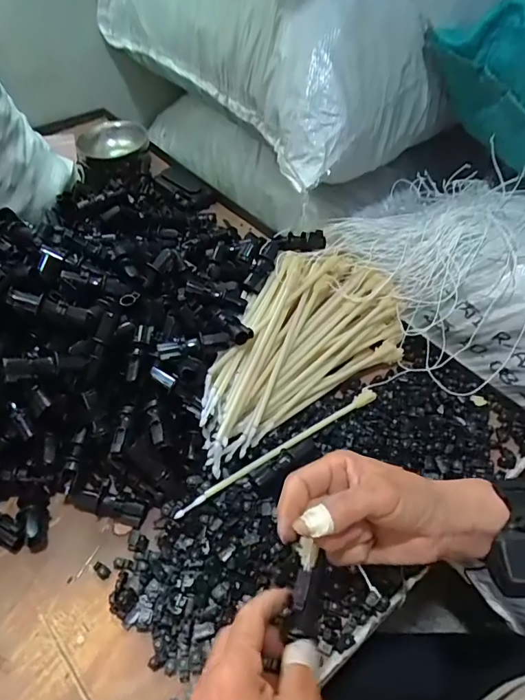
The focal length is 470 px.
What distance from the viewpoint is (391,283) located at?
52.7 cm

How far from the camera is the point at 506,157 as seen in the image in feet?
1.831

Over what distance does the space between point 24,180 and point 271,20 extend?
328 mm

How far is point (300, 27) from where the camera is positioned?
0.463m

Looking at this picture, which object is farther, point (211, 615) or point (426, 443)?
point (426, 443)

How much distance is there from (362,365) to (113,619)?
332 mm

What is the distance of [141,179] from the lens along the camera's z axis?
28.24 inches

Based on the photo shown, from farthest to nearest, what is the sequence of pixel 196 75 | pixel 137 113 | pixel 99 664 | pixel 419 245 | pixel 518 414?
pixel 137 113
pixel 196 75
pixel 419 245
pixel 518 414
pixel 99 664

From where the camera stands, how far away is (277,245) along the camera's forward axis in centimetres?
54.5

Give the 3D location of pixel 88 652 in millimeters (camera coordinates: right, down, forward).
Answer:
(-131, 226, 353)

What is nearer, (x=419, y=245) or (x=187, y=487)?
(x=187, y=487)

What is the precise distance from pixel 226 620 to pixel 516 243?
1.548ft

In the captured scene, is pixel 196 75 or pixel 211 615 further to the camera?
pixel 196 75

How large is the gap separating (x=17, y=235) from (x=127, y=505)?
0.278 metres

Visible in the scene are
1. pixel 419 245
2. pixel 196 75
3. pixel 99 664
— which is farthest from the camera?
pixel 196 75

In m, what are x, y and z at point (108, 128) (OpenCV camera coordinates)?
(-0.246, -0.352, 0.751)

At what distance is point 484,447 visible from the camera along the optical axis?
1.503 ft

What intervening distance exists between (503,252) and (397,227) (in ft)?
0.386

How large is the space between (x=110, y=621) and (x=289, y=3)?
0.585 m

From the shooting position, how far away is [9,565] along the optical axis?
0.394 metres

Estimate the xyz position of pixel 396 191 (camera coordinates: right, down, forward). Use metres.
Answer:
(0.194, -0.229, 0.682)

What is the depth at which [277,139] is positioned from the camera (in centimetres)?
52.1

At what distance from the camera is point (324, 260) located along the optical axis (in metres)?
0.529
